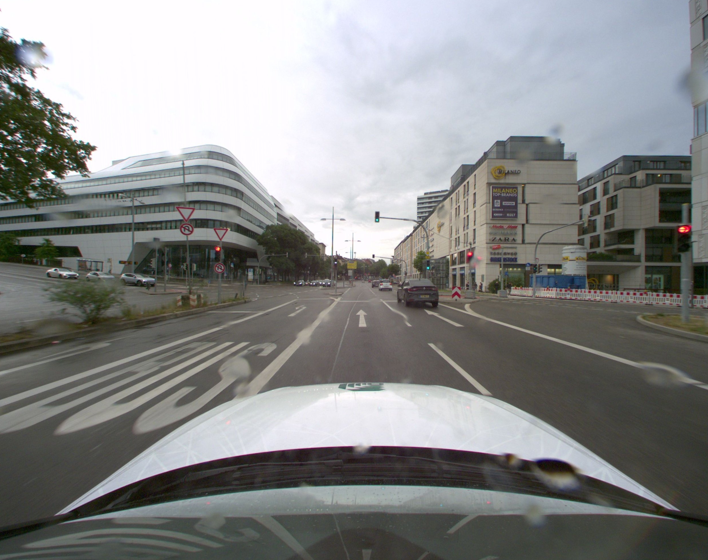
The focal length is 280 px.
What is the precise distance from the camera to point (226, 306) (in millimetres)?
16024

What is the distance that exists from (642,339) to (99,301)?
1491cm

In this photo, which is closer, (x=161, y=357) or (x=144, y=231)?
(x=161, y=357)

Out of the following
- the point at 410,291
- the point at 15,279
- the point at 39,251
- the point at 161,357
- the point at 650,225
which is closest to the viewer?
the point at 161,357

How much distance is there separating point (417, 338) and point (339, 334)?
88.1 inches

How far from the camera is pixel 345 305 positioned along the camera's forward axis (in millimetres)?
16132

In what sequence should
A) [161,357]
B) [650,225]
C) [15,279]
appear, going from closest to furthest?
[161,357], [15,279], [650,225]

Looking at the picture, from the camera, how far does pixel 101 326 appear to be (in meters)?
8.31

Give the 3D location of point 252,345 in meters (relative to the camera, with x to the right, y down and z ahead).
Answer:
(-2.39, 1.52, 6.54)

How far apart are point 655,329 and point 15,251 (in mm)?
113725

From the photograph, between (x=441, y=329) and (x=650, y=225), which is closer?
(x=441, y=329)

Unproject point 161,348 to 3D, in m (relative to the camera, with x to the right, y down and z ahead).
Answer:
(-4.35, 1.53, 6.31)

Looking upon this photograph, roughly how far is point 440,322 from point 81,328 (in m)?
10.8

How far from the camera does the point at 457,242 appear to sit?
2291 inches

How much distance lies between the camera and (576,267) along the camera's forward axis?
32.8m

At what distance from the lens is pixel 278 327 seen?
29.7 ft

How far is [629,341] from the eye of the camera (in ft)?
21.7

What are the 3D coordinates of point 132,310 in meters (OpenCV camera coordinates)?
(-8.29, 1.12, 10.49)

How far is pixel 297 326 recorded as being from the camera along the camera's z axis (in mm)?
9262

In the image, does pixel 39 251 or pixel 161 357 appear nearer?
pixel 161 357

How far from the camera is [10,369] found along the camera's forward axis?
4.95 metres

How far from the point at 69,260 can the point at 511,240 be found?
3911 inches

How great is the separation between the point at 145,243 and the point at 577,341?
77.5 meters
